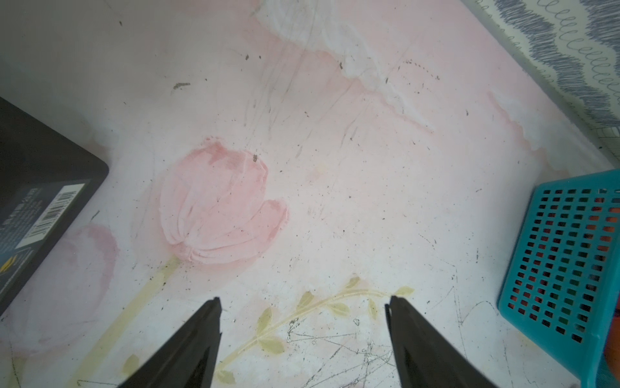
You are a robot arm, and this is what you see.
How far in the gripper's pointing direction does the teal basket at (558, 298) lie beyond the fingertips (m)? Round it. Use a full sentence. The remaining forward travel before the fingers are even with the teal basket at (558, 298) is 0.12 m.
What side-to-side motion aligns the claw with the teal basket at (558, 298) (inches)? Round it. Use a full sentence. Relative to the jaws, the side-to-side position of the teal basket at (558, 298) is 12 in right.
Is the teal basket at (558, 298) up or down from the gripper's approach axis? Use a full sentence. For pointing at the teal basket at (558, 298), the required vertical shift in the gripper's frame is down.
